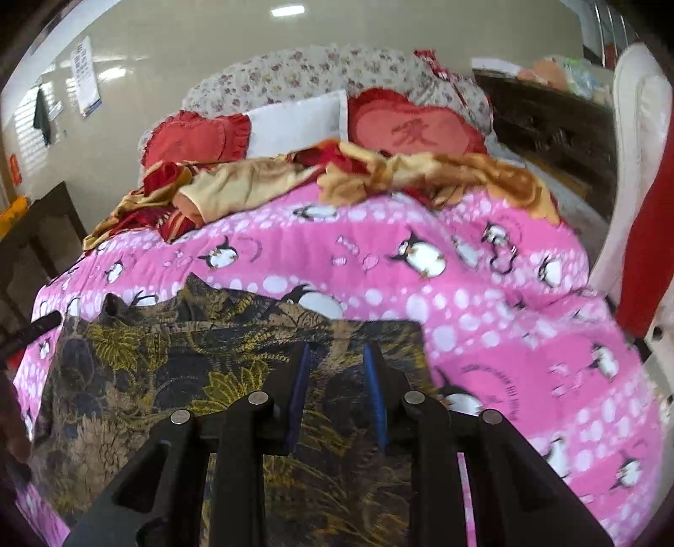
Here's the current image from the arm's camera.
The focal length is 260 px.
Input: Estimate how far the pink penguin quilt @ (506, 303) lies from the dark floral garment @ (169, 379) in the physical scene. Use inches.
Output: about 11.2in
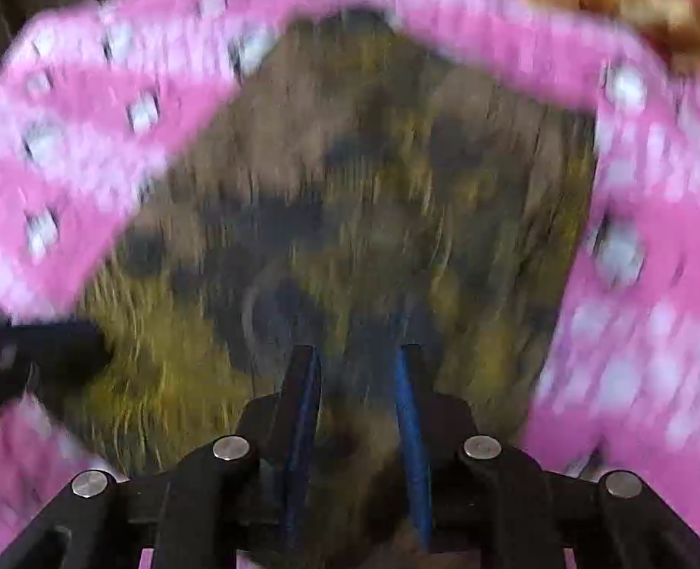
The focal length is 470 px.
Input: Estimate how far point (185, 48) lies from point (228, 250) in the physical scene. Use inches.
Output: about 10.2in
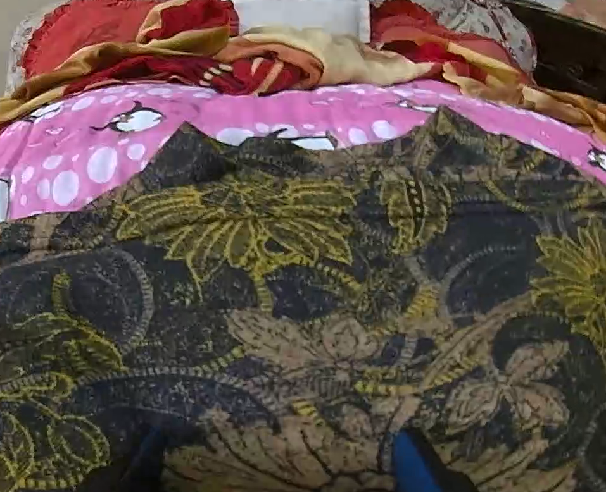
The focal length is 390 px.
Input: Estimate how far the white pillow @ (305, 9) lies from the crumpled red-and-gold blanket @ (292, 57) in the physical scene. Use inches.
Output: about 20.3in
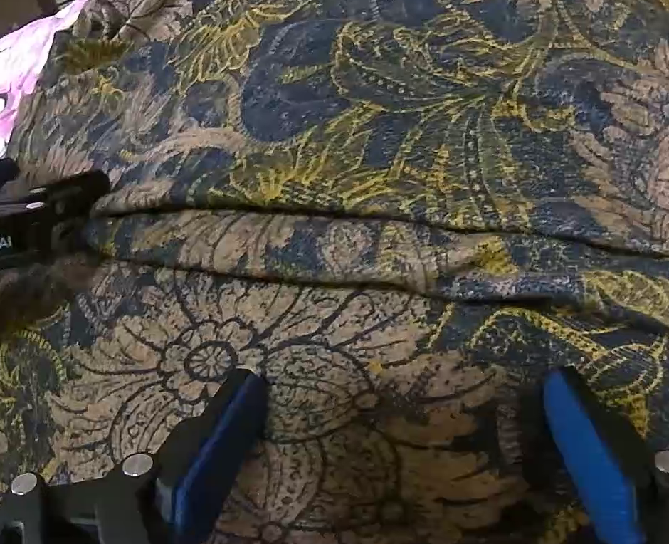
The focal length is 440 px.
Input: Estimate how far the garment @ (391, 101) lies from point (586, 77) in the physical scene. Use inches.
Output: about 3.0in
